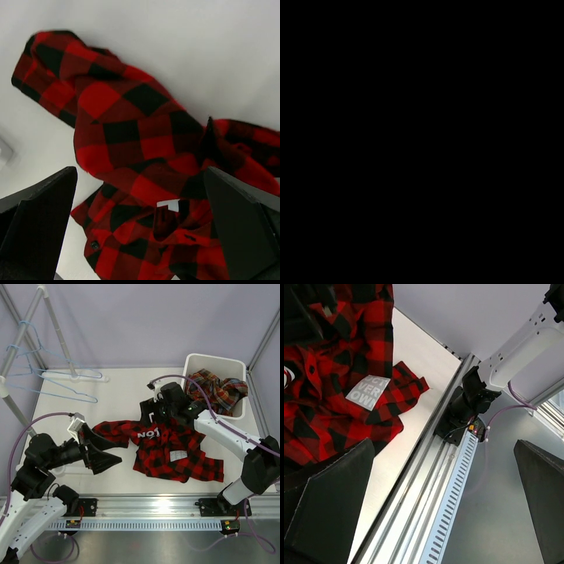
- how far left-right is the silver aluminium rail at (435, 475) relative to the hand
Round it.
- 3 centimetres to the left, more or less.
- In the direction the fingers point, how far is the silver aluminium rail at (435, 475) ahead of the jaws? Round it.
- Estimated 16 centimetres.
